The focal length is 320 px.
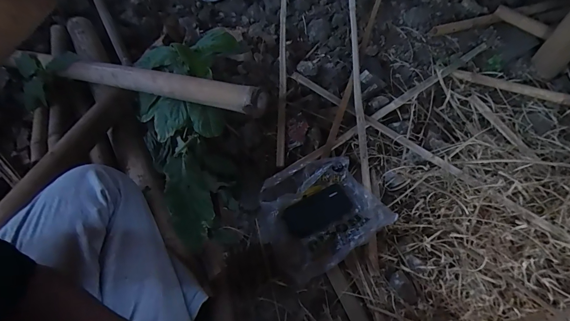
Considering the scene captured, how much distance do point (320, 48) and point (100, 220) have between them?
898 millimetres

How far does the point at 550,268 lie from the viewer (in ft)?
2.244

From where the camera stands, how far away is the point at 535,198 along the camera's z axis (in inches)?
31.20

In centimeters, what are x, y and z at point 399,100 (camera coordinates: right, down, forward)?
(36.0, -18.8, 100.2)

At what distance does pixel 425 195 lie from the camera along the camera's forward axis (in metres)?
0.840

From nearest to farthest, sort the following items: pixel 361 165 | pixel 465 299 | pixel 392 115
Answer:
pixel 465 299 → pixel 361 165 → pixel 392 115

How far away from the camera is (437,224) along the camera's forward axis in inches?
31.09

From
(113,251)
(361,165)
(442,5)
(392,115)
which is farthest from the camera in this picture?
(442,5)

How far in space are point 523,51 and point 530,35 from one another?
0.064 metres

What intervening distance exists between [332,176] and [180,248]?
1.326ft

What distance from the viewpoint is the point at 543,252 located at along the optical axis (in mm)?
704

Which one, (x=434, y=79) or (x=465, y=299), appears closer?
(x=465, y=299)

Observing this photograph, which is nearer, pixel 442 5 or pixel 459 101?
pixel 459 101

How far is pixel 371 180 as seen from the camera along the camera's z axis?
0.846 m

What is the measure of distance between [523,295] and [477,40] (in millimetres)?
916

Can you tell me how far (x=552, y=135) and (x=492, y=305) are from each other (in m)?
0.568

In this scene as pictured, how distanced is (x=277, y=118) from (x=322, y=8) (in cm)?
54.7

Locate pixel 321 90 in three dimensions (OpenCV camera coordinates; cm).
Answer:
(11.5, -21.9, 100.7)

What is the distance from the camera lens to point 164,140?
72.6 centimetres

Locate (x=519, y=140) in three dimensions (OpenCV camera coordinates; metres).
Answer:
(0.679, -0.057, 0.927)

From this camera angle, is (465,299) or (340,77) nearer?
(465,299)

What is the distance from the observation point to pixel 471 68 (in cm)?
110.6

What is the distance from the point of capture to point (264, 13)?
1.178 m
